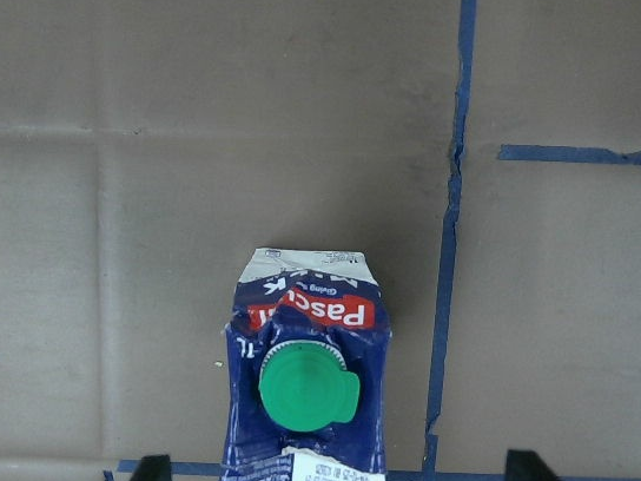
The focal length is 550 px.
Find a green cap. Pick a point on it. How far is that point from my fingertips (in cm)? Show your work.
Where the fingertips would meet: at (335, 466), depth ≈ 16.0 cm
Green cap: at (309, 390), depth ≈ 19.3 cm
Forward = object depth − fingertip depth = 19.3 − 16.0 = 3.3 cm
Right of the fingertips ≈ -0.7 cm
Down from the fingertips ≈ -1.5 cm
Total distance = √(forward² + right² + down²) = √(3.3² + (-0.7)² + (-1.5)²) = 3.7 cm
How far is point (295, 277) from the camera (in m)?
0.244
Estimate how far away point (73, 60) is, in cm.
35.6
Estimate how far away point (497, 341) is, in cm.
38.4
